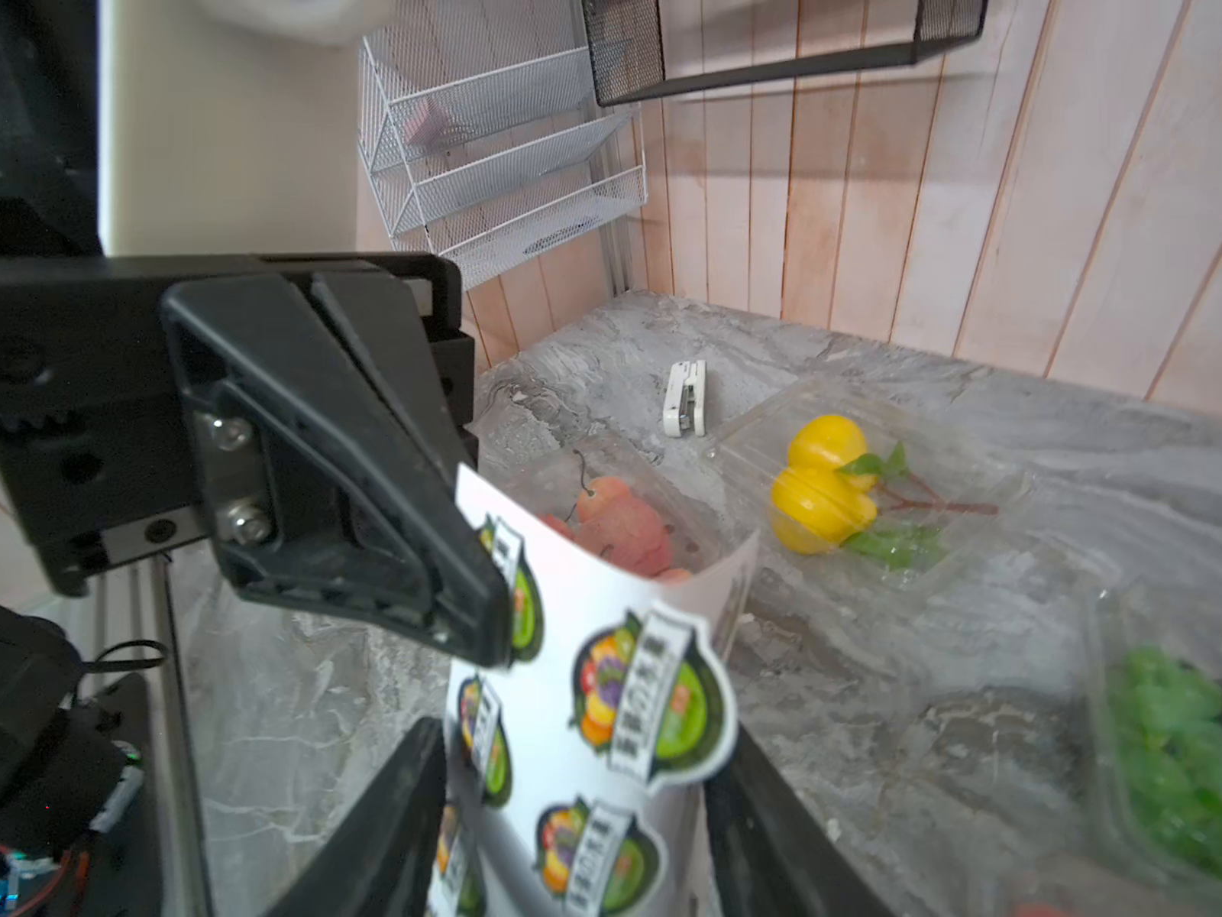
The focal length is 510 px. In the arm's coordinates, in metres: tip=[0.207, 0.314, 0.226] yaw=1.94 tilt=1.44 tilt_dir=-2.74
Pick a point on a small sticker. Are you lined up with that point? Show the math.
Small sticker: pixel (483, 737)
Where the gripper would land if it went straight down: (581, 744)
Gap right in the picture ≈ -0.013 m
Gap up in the picture ≈ -0.006 m
Picture right, in the arm's axes = (cos(yaw), sin(yaw)) = (cos(1.94), sin(1.94)) = (-0.361, 0.933)
Picture up, in the arm's axes = (-sin(yaw), cos(yaw)) = (-0.933, -0.361)
Move = gap right * picture right + gap up * picture up = -0.013 * (-0.361, 0.933) + (-0.006) * (-0.933, -0.361) = (0.010, -0.010) m
New position = tip + move = (0.207, 0.314) + (0.010, -0.010) = (0.217, 0.304) m
Length of the move = sqrt(0.010^2 + (-0.010)^2) = 0.014 m
Lined up (within 0.02 m)? 0.014 < 0.02, so yes
